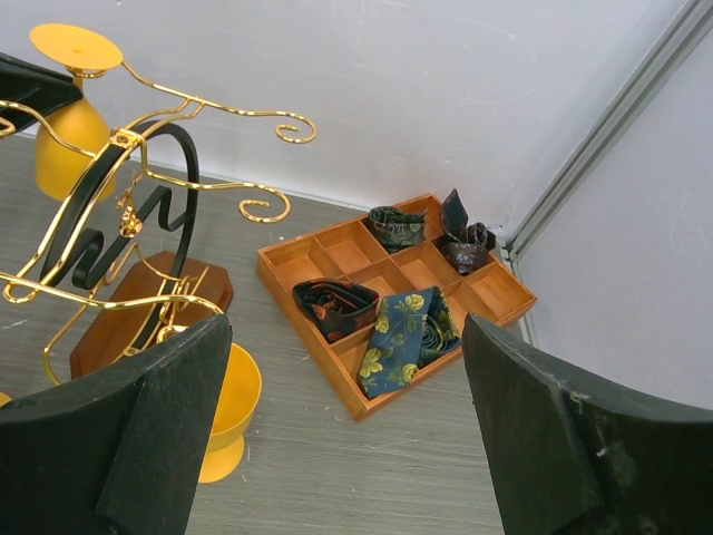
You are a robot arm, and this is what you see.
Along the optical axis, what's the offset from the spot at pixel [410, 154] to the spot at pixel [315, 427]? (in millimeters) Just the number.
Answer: -206
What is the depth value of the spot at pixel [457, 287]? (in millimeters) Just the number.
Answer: 665
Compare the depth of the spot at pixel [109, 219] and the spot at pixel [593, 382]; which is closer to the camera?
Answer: spot at pixel [593, 382]
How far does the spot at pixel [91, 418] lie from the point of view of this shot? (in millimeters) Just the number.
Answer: 72
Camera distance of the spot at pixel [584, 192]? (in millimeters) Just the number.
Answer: 688
